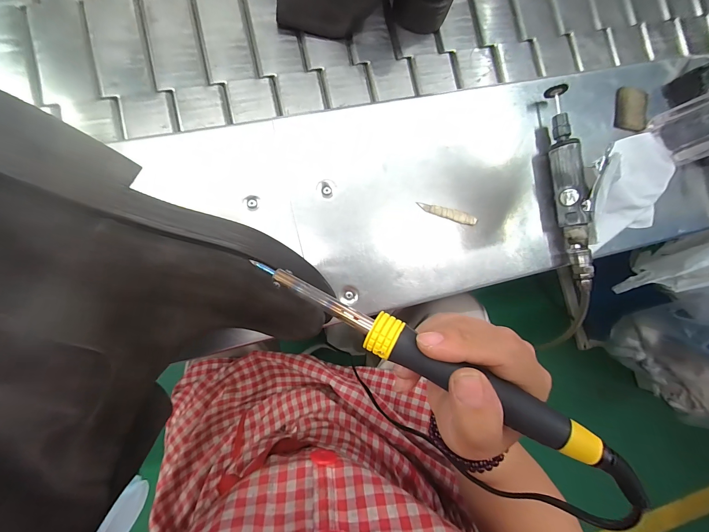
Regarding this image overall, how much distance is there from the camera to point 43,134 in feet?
0.504

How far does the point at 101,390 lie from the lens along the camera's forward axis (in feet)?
0.534

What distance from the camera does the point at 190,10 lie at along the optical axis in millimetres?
391

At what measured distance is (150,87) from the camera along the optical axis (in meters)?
0.374

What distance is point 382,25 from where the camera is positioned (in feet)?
1.380

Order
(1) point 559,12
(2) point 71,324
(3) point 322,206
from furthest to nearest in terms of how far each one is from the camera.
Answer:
1. (1) point 559,12
2. (3) point 322,206
3. (2) point 71,324

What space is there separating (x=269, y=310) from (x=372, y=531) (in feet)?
0.602

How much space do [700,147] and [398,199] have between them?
15.14 inches

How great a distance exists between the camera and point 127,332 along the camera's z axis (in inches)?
6.66

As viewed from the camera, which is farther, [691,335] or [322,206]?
[691,335]

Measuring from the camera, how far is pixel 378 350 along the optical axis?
0.541 feet

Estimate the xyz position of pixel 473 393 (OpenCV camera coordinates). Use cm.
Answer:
(5.5, 5.9, 13.8)

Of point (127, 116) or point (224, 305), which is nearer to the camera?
point (224, 305)

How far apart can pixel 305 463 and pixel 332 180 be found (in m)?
0.293

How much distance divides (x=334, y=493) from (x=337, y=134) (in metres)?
0.368

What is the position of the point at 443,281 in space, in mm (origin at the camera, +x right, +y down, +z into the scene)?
(108, 18, 363)

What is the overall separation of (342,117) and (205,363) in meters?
0.447

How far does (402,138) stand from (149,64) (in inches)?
13.07

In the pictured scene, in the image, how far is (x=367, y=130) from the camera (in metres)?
0.371

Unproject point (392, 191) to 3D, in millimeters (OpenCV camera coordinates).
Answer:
(46, -90, 361)

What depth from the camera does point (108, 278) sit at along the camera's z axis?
16.3 cm

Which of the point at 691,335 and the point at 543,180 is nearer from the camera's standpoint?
the point at 543,180

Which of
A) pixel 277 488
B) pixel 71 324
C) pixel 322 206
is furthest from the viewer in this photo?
pixel 322 206
